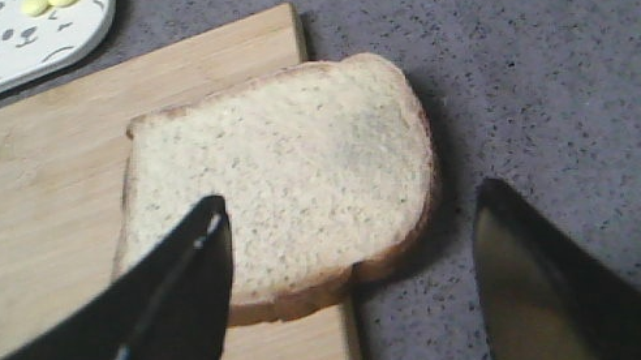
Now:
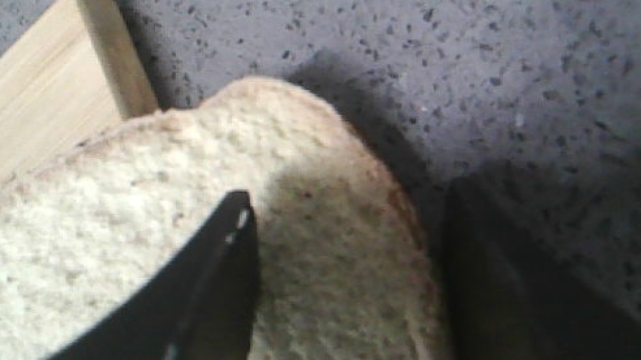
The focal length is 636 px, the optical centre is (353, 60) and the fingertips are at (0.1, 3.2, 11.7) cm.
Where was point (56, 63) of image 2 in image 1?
[269, 34]
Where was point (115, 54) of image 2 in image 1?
[300, 41]
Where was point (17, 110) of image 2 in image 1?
[238, 49]
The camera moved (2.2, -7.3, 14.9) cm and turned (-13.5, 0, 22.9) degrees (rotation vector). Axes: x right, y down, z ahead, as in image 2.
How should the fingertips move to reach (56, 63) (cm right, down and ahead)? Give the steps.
Match in image 1: (269, 34)
Lens distortion: small
Corrected for the turn = (269, 34) rotated by (13.5, 0, -22.9) degrees = (232, -80)
Shift in x = 232 - 56 = 176 px
Pixels from centre = 232 - 353 = -121 px
Depth = (focal length * move right - pixels from centre * move ahead) / shift = (636 * 2.2 - (-121) * 14.9) / 176 = (1399.2 - (-1802.9)) / 176 = 3202.1 / 176 = 18.2 cm
Right of the camera = (x - centre x) * depth / focal length = (56 - 353) * 18.2 / 636 = -8.5 cm
Down from the camera = (y - centre y) * depth / focal length = (63 - 60) * 18.2 / 636 = 0.1 cm
From the fingertips = (right, down, depth) - fingertips = (-8.5, 0.1, 18.2) - (0.1, 3.2, 11.7) = (-8.6, -3.1, 6.5) cm
Between the fingers? no
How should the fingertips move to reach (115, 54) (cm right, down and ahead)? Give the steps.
Match in image 1: (300, 41)
Lens distortion: small
Corrected for the turn = (300, 41) rotated by (13.5, 0, -22.9) degrees = (265, -85)
Shift in x = 265 - 115 = 150 px
Pixels from centre = 265 - 353 = -88 px
Depth = (focal length * move right - pixels from centre * move ahead) / shift = (636 * 2.2 - (-88) * 14.9) / 150 = (1399.2 - (-1311.2)) / 150 = 2710.4 / 150 = 18.1 cm
Right of the camera = (x - centre x) * depth / focal length = (115 - 353) * 18.1 / 636 = -6.8 cm
Down from the camera = (y - centre y) * depth / focal length = (54 - 60) * 18.1 / 636 = -0.2 cm
From the fingertips = (right, down, depth) - fingertips = (-6.8, -0.2, 18.1) - (0.1, 3.2, 11.7) = (-6.9, -3.4, 6.4) cm
Between the fingers? no
